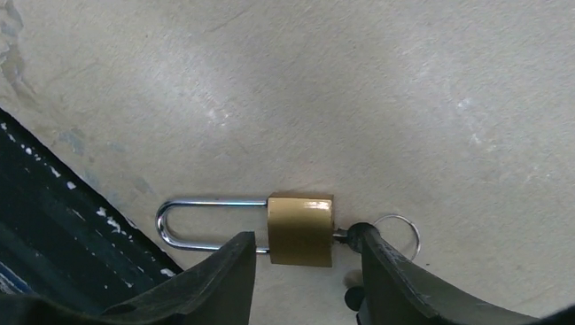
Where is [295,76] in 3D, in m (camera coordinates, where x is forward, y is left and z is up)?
(0.153, -0.003, 0.034)

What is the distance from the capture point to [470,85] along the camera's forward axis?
0.141 m

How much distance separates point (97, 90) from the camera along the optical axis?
0.169 metres

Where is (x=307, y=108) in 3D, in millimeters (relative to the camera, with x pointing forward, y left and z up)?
(154, -8, 21)

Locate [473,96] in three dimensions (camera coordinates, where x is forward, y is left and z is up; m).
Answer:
(0.142, -0.071, 0.025)

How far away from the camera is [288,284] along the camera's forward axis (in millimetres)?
174

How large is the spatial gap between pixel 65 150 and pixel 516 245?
0.199m

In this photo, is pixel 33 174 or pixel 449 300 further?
pixel 33 174

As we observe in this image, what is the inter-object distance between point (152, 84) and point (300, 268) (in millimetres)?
101

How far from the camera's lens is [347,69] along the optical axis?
14.8 centimetres

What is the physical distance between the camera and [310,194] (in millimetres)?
161

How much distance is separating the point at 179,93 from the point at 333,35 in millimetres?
67

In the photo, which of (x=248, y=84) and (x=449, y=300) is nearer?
(x=449, y=300)

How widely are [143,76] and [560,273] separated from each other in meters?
0.192

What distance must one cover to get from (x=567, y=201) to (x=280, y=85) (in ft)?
0.404

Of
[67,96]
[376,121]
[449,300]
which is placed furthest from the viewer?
[67,96]

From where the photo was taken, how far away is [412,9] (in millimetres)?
139

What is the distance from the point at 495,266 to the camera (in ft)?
0.508

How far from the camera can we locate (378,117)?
15.0cm

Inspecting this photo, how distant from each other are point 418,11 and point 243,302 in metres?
0.118

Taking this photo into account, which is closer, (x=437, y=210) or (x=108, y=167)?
(x=437, y=210)

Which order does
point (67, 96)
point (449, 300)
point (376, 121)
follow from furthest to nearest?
1. point (67, 96)
2. point (376, 121)
3. point (449, 300)

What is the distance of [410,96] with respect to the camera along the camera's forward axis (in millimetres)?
146
